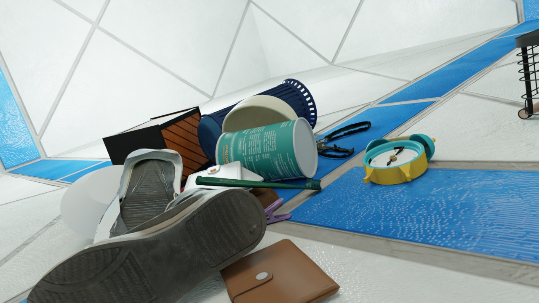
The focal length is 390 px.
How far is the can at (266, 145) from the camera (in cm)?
65.5
